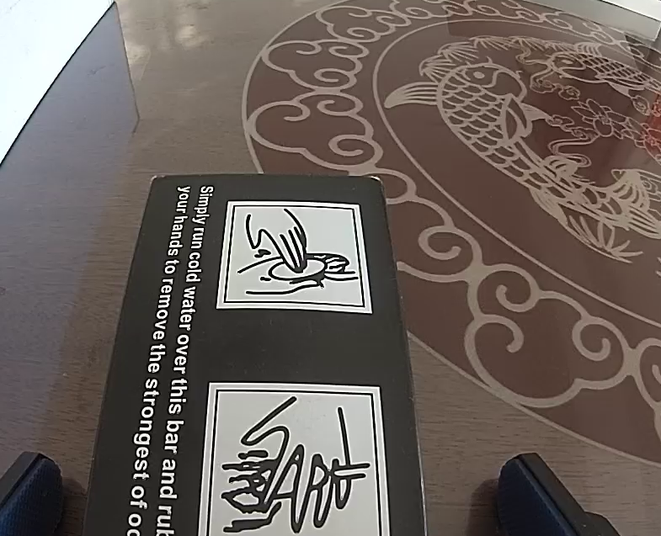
Q1. For this image, is the camera closer to pixel <594, 495> or not, when compared with pixel <560, 312>? Yes or no?
A1. yes

Q2. What's the extra depth of pixel <279, 202> beyond the black box @ <261, 401>? Give it in cm.
A2. 3.2

Q3. Can you tell how far pixel <69, 103> is from the camera? Give it in cm.
A3. 20.3

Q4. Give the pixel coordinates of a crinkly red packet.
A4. no crinkly red packet in view

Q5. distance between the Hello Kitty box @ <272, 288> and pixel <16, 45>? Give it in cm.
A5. not in this picture

